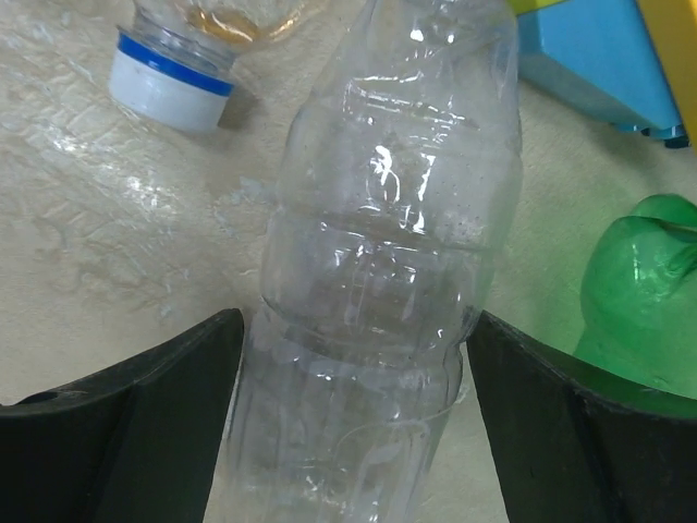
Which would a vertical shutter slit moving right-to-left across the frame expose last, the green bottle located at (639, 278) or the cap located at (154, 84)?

The cap

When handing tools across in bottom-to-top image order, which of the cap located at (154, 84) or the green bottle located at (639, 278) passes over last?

The cap

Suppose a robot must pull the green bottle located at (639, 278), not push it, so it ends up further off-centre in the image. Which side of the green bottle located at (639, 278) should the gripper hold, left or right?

Right

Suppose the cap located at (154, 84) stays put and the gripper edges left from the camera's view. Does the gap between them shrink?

Yes

